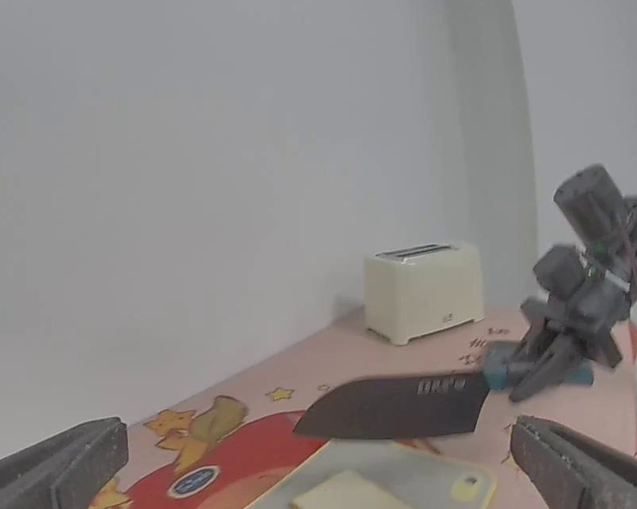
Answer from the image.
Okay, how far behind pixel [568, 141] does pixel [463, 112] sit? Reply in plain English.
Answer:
The gap is 0.3 m.
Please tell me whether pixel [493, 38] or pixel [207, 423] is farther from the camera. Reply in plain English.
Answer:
Pixel [493, 38] sits farther back.
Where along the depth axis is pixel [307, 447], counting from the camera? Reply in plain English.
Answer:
About 0.5 m.
